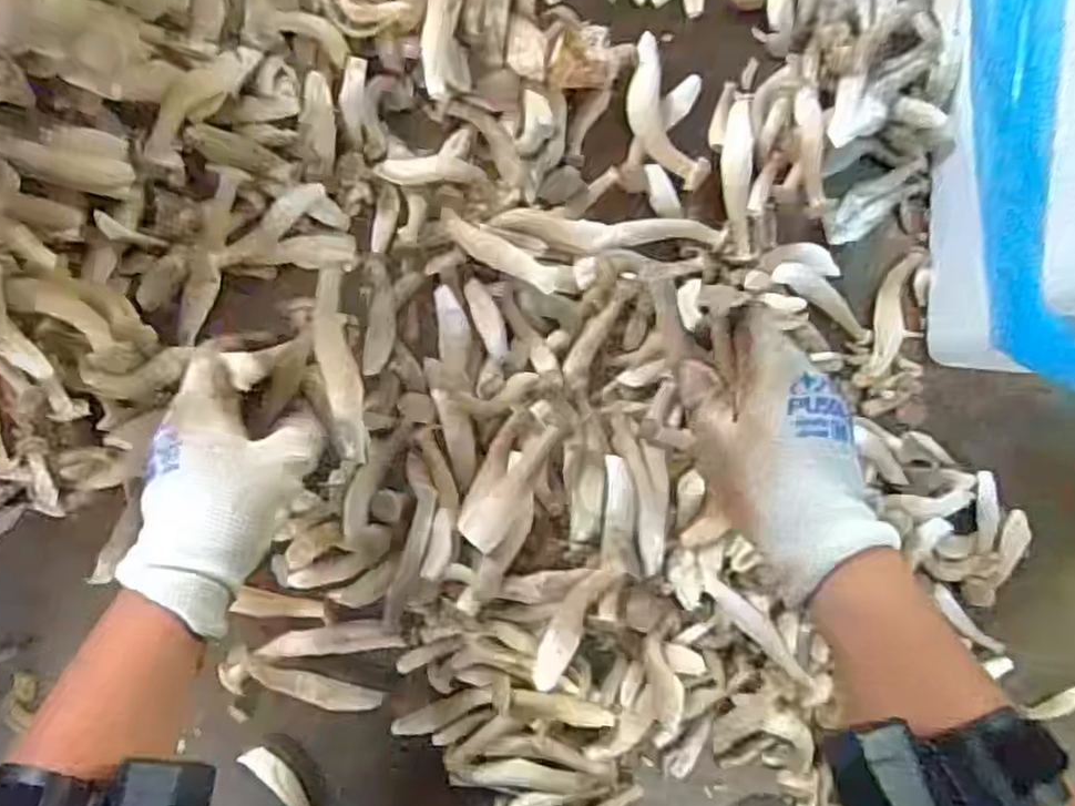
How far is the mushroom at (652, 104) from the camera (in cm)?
52.7
